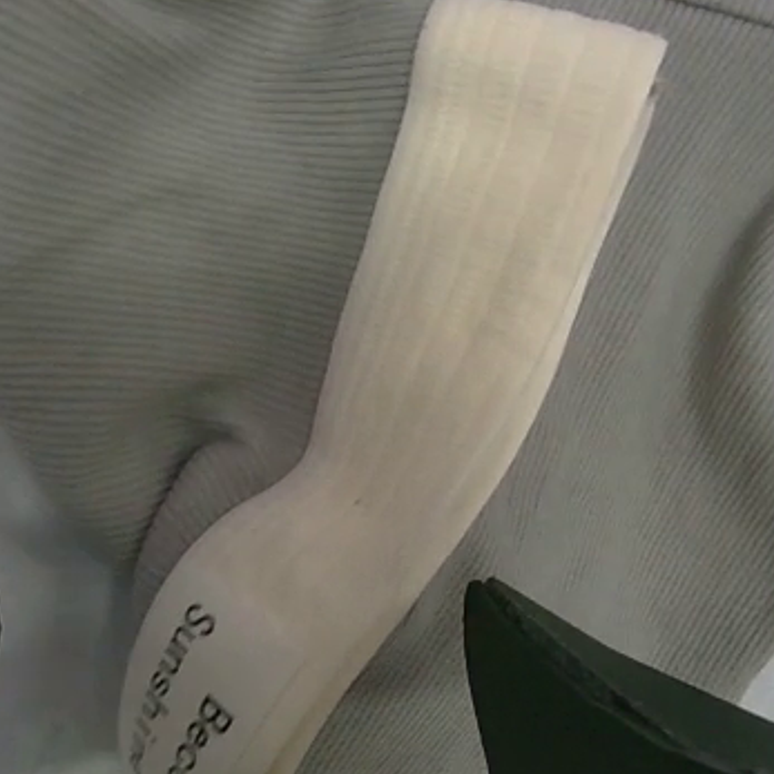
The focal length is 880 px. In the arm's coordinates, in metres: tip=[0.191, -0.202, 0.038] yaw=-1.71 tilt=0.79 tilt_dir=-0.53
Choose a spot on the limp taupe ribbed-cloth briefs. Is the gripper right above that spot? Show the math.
Limp taupe ribbed-cloth briefs: at (112, 217)
Where the gripper would land: (233, 594)
Offset right in the image ≈ -0.019 m
Offset up in the image ≈ 0.061 m
Image right, in the arm's axes = (cos(yaw), sin(yaw)) = (cos(-1.71), sin(-1.71)) = (-0.139, -0.990)
Image up, in the arm's axes = (-sin(yaw), cos(yaw)) = (0.990, -0.139)
Move = offset right × image right + offset up × image up = -0.019 × (-0.139, -0.990) + 0.061 × (0.990, -0.139) = (0.063, 0.010) m
Target = tip + move = (0.191, -0.202) + (0.063, 0.010) = (0.254, -0.192) m
Distance to move = √(0.063² + 0.010²) = 0.064 m
Lined up (within 0.02 m)? 0.064 ≥ 0.02, so no
